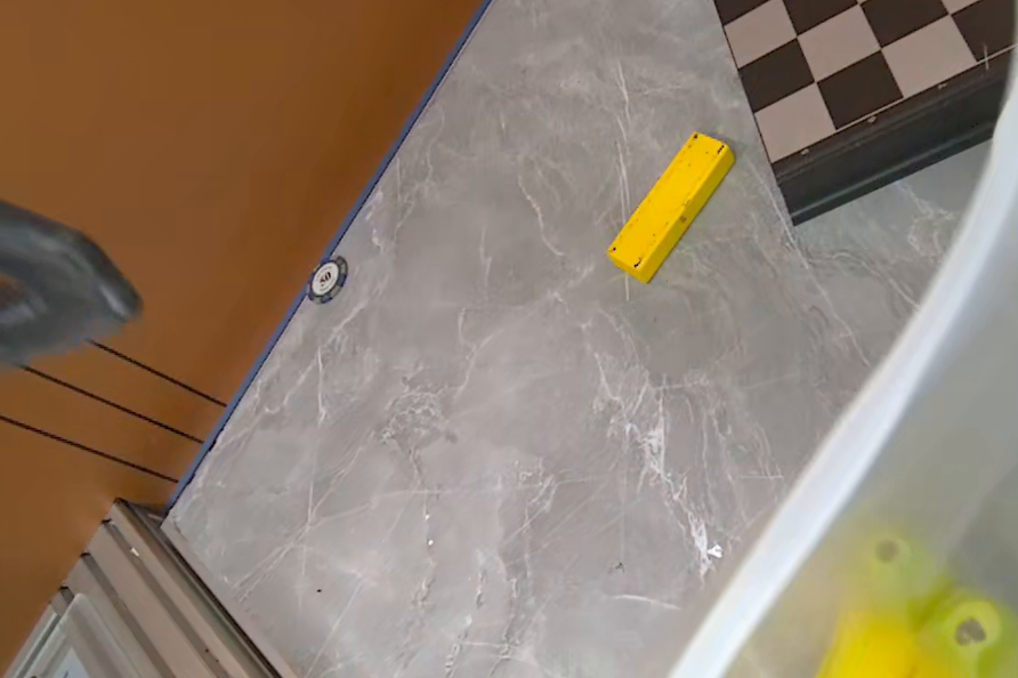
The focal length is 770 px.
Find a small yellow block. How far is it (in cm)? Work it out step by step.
Position in the image: (701, 164)
Edge pixels: (625, 271), (717, 141)
Apparent size = √((717 − 625)² + (271 − 141)²) = 159 px
True size ≈ 9.4 cm
Distance = focal length × true size / apparent size = 770 × 9.4 / 159 = 45.5 cm
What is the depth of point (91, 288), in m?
0.128
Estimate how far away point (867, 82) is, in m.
0.409
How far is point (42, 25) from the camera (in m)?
0.486
